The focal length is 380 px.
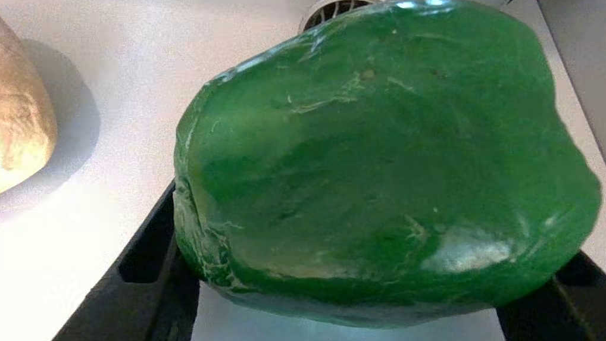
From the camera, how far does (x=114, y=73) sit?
5.75 inches

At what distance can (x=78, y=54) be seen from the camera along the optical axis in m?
0.15

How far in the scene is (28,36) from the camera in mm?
149

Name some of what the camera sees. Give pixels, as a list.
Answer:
- pepper [386, 161]

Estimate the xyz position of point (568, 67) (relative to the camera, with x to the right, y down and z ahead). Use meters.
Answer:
(0.119, -0.046, 0.170)

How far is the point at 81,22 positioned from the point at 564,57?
8.21 inches

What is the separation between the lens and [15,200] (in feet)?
0.40

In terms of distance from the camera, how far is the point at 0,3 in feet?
0.51

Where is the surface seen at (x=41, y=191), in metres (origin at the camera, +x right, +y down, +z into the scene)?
(-0.084, 0.007, 0.123)

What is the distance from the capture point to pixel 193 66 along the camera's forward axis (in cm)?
15.2

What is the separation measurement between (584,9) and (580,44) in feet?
0.05

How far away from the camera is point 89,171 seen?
0.13 metres

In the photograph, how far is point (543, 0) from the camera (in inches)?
7.32
